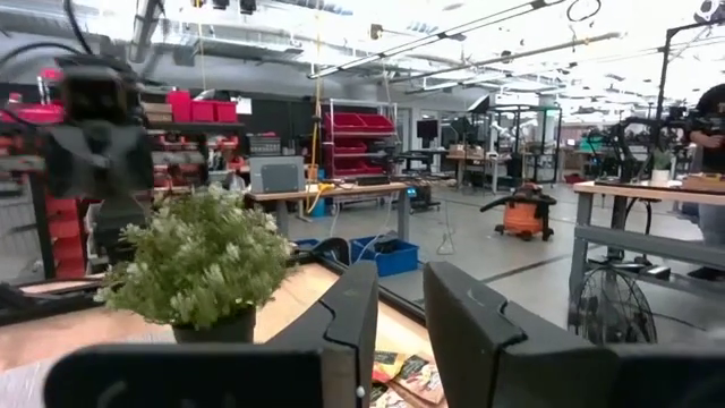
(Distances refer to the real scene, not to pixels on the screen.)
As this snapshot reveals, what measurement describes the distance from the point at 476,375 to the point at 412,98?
578.9 cm

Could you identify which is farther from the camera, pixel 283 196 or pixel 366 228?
pixel 366 228

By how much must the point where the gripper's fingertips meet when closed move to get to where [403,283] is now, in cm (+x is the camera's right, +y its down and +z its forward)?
(29.8, 57.7, 272.5)

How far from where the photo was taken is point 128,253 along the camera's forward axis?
645 mm

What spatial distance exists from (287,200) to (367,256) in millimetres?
935

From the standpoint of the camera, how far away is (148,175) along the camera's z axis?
343mm

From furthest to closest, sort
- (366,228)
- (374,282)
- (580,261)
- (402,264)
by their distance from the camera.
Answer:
(366,228) → (402,264) → (580,261) → (374,282)

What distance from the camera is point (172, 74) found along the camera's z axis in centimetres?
485.1

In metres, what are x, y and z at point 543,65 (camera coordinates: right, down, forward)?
(2.625, -2.075, 5.321)

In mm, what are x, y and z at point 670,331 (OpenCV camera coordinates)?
(1753, 713, 2075)

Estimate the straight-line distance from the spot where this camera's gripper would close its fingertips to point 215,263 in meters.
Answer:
0.26

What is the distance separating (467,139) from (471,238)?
197.9 cm

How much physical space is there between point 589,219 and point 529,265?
84.5 centimetres

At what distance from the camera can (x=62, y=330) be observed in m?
0.53

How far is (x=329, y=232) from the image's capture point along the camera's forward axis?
12.819 ft

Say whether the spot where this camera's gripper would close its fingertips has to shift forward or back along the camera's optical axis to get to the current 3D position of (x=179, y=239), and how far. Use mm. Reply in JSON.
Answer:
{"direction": "forward", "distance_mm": 216}

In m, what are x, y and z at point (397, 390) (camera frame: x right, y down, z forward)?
(0.037, 0.202, 0.402)

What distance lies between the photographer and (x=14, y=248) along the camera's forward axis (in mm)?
2220

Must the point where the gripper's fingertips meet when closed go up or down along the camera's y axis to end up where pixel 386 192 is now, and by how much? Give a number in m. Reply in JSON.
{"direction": "up", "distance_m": 0.133}

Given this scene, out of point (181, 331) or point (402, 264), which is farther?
point (402, 264)

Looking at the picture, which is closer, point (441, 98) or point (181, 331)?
point (181, 331)

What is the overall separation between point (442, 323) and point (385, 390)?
36.1 centimetres

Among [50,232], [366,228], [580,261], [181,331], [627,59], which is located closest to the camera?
[181,331]

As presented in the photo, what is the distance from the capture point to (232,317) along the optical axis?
0.32 metres

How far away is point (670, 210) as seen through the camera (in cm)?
324.9

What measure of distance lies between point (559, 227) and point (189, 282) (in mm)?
4781

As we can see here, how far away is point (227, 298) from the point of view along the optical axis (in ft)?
1.03
